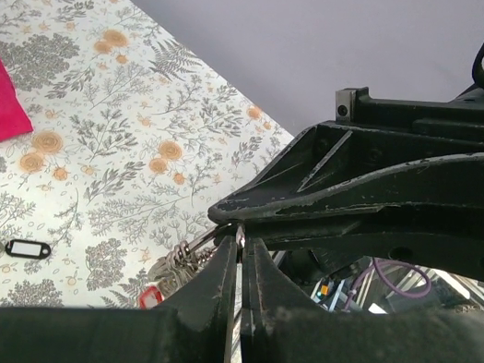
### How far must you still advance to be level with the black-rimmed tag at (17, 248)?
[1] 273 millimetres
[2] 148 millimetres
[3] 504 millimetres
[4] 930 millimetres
2

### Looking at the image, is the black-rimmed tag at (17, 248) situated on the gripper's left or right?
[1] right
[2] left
2

